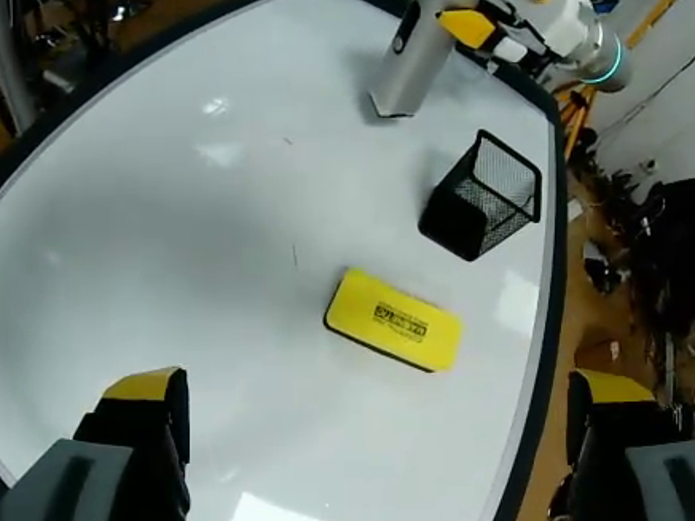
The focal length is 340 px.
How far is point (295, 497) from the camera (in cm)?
18.3
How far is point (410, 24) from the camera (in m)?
0.249
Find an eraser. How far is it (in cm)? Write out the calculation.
Pixel: (394, 321)
Opposite edges: (382, 353), (410, 295)
Apparent size = sqrt((410 - 382)^2 + (353 - 295)^2) = 64 px
Actual size: about 5.2 cm
Distance = focal length * actual size / apparent size = 340 * 5.2 / 64 = 27.6 cm
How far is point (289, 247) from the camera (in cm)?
28.0
